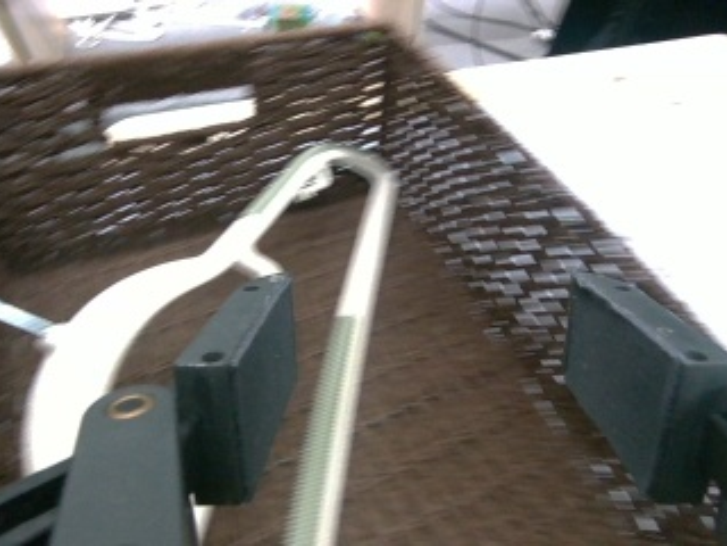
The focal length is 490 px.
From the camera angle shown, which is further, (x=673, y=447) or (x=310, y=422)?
(x=310, y=422)

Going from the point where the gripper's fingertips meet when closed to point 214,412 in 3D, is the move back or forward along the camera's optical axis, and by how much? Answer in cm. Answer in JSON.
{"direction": "back", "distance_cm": 4.4}

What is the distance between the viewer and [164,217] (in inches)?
12.99

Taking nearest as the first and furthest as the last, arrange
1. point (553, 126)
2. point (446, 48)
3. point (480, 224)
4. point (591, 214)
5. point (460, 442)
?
point (591, 214) < point (460, 442) < point (480, 224) < point (553, 126) < point (446, 48)

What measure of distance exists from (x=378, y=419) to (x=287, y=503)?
0.190ft

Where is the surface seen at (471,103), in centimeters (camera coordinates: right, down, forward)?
(5.5, -8.6, 24.7)

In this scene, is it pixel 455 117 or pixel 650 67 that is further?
pixel 650 67

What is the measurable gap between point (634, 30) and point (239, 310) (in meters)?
1.634

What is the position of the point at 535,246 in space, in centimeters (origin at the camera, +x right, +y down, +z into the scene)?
(8.2, -1.3, 23.1)

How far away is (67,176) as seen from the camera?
28.8 cm

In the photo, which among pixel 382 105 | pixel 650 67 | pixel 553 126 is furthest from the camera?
pixel 650 67

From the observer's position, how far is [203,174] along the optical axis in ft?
1.057

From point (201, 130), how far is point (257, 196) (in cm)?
6.0

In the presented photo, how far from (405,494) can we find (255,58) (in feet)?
0.807

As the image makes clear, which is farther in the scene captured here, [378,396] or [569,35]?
[569,35]

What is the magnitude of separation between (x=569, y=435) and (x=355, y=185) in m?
0.223

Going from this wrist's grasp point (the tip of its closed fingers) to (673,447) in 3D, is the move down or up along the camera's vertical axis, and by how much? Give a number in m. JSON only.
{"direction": "down", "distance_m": 0.018}

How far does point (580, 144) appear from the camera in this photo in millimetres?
435

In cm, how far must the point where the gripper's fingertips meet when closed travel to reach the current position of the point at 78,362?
15.1

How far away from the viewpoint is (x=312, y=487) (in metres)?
0.230

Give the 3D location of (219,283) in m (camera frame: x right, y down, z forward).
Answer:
(-0.088, 0.006, 0.308)

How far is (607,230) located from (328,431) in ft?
0.524

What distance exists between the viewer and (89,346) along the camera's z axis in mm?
198

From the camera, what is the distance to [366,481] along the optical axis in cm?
23.2

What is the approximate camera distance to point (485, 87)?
530 mm

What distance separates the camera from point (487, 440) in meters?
0.245

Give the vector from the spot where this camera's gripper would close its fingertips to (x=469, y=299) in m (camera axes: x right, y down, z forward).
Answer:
(0.049, 0.009, 0.187)
